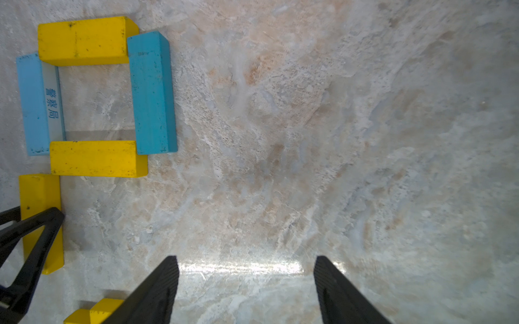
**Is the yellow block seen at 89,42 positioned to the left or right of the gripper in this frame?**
left

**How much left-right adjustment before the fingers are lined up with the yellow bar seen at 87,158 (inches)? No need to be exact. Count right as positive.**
-6

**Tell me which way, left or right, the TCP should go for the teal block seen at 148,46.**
left

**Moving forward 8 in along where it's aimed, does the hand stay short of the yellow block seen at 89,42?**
no

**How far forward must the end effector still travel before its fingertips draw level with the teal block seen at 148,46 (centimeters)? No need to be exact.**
11

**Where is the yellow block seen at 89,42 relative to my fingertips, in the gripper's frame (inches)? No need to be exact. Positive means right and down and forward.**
[-5, -4, 5]

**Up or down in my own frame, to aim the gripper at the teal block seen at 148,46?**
up

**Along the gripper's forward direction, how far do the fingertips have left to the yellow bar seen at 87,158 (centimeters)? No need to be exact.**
8

